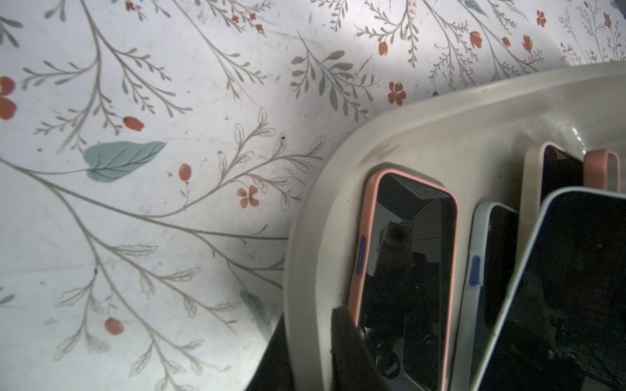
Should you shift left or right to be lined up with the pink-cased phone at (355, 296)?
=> Right.
